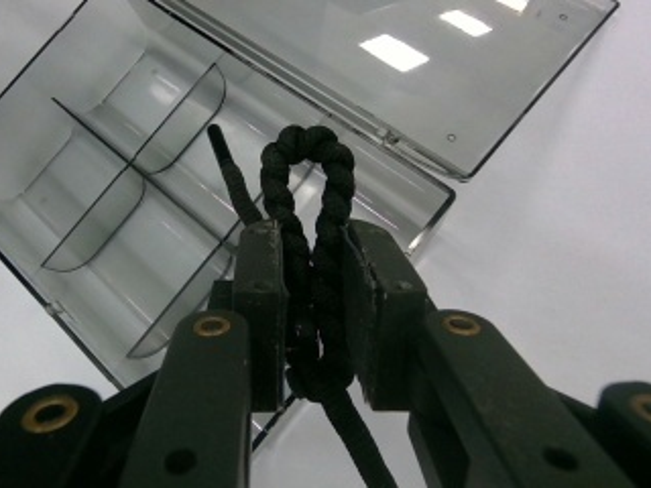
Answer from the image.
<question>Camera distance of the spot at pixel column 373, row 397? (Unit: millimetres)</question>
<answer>about 77 mm</answer>
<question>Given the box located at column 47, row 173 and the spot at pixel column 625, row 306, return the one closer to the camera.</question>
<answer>the spot at pixel column 625, row 306</answer>
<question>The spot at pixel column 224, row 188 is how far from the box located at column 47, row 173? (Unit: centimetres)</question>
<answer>about 10.1 cm</answer>
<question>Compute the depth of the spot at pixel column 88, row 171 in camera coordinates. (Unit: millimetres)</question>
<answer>about 216 mm</answer>
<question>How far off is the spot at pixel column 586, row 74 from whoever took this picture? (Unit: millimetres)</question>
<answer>about 198 mm</answer>
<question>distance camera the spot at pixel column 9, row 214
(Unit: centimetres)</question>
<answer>about 21.3 cm</answer>
